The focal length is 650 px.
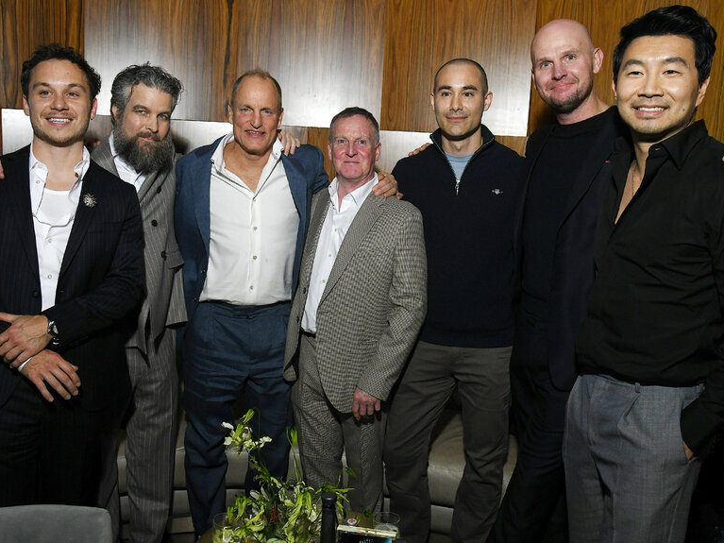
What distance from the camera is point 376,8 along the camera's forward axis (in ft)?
12.0

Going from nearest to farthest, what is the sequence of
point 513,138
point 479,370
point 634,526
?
1. point 634,526
2. point 479,370
3. point 513,138

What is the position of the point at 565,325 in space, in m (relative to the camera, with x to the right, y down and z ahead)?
(0.63, 0.17, 2.01)

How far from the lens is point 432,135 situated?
261 centimetres

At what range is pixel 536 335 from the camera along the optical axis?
86.3 inches

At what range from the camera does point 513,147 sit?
11.7 ft

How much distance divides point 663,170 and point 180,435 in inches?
86.9

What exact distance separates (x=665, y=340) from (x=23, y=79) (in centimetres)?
210

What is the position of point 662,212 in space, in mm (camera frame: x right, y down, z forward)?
(767, -149, 1664)

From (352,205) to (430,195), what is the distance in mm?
326

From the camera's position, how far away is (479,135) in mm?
2604

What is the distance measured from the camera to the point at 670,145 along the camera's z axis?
168cm

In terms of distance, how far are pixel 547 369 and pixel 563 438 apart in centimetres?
22

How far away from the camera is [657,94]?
1685 millimetres

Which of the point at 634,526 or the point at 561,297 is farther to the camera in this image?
the point at 561,297

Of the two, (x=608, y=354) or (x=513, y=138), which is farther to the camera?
(x=513, y=138)

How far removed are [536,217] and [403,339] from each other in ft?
2.07

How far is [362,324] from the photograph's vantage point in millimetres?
2377

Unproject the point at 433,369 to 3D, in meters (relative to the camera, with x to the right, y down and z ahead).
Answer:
(0.28, 0.38, 2.55)

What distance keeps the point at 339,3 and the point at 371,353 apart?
86.2 inches

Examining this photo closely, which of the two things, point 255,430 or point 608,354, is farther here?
point 255,430

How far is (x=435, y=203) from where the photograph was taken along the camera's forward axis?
253 centimetres

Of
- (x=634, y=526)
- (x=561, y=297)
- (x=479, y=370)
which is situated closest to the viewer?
(x=634, y=526)
